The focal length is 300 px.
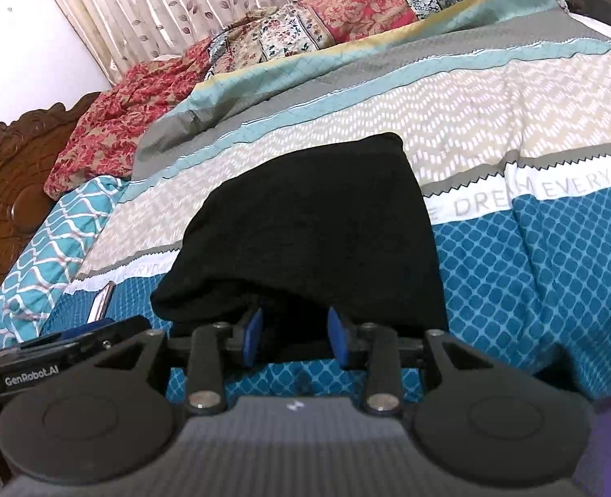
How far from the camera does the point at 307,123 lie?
1.715ft

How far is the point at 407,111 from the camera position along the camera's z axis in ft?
1.280

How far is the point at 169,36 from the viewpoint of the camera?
1113mm

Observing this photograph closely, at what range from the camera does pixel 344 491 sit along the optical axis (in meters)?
0.035

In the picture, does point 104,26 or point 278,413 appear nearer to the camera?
point 278,413

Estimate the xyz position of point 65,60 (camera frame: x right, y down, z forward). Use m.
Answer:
(-1.218, -0.959, 0.942)

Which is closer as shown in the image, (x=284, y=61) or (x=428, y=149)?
(x=428, y=149)

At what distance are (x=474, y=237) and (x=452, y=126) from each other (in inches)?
6.81

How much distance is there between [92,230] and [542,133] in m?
0.994

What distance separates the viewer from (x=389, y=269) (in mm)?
201

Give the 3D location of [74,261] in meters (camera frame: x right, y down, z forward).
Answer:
(-0.617, 0.037, 0.639)

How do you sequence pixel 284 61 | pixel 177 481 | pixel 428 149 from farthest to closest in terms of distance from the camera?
pixel 284 61 > pixel 428 149 > pixel 177 481

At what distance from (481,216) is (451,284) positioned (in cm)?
7.1

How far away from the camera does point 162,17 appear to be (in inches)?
40.62

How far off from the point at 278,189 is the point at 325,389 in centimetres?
16.6

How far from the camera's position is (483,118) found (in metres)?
0.292

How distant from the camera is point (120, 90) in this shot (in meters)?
0.978

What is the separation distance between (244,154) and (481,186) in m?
0.436

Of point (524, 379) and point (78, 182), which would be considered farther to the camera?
point (78, 182)

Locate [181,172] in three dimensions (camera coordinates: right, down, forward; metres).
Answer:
(-0.295, -0.181, 0.662)

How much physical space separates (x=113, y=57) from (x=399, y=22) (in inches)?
57.62

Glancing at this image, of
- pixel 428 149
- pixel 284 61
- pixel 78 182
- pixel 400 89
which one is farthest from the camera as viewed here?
pixel 78 182

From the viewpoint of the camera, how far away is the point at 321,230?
21.4 centimetres
